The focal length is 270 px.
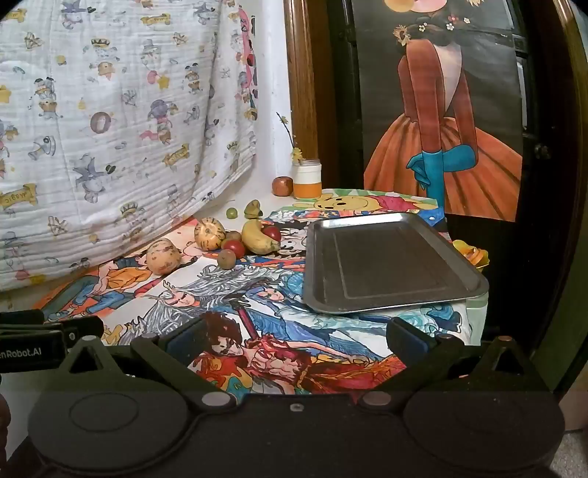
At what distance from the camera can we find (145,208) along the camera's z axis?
1.340 feet

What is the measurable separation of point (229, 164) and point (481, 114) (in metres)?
0.810

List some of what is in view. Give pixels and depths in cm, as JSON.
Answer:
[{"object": "metal tray", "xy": [389, 257], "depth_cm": 35.8}]

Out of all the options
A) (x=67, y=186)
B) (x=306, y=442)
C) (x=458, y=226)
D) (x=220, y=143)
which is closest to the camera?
(x=306, y=442)

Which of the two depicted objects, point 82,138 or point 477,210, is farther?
point 477,210

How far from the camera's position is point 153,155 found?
0.401 meters

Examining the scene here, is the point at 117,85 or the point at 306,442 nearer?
the point at 306,442

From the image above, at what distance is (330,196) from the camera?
28.95 inches

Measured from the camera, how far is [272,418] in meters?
0.050

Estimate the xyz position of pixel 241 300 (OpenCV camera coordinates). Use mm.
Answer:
(-55, 48, 274)

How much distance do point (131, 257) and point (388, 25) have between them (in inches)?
40.67

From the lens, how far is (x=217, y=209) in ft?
2.027

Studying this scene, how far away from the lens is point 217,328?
0.745 ft

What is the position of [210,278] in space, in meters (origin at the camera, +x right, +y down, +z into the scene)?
(-0.107, 0.031, 0.331)

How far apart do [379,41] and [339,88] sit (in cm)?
24.2

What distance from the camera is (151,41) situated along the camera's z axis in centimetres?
32.5

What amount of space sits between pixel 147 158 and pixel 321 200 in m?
0.448

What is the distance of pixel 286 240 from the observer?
17.93 inches
